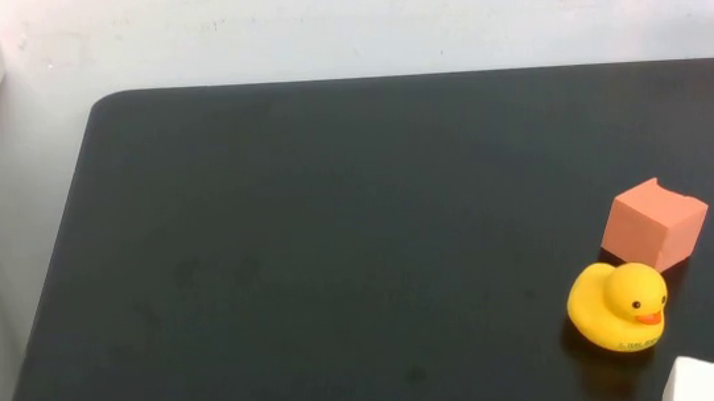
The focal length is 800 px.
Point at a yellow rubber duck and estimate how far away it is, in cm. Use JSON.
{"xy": [615, 304], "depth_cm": 41.7}
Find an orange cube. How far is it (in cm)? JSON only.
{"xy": [653, 227], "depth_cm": 46.2}
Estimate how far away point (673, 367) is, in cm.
38.8
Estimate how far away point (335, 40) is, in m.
0.680
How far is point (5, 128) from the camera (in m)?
0.709
